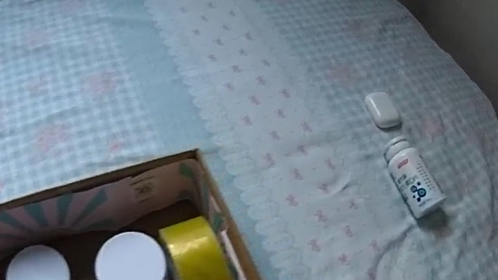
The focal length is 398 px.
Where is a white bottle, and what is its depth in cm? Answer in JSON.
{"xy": [416, 185], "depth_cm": 45.7}
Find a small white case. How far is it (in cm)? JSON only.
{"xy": [382, 109], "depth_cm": 52.9}
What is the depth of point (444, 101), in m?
0.575
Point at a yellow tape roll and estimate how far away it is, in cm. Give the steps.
Pixel: (201, 266)
Edge pixels: (173, 278), (228, 259)
Span in the image = √((228 - 173)² + (278 - 259)²) = 58 px
Physical span ≈ 5.0 cm
Distance from the camera = focal length × physical span / span in the image = 398 × 5.0 / 58 = 34.3 cm
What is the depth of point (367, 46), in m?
0.606
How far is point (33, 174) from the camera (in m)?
0.429
